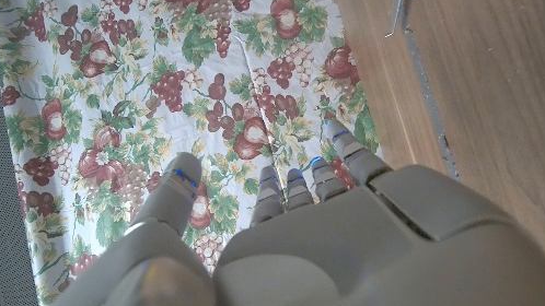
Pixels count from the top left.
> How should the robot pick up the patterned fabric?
Pinch an edge gently and lift slowly
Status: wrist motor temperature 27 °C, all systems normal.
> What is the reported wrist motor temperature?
27 °C
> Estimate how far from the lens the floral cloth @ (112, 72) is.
601 millimeters.
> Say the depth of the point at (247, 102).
The point at (247, 102) sits about 534 millimeters away.
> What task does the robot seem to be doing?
Possibly handling or smoothing a cloth
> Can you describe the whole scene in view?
A grey robotic hand reaches over a white cloth printed with red fruit, grapes and green leaves. The cloth lies on a brown wood-look surface, which is bare on the right side. A thin grey strip or tool-like item is at the upper right.
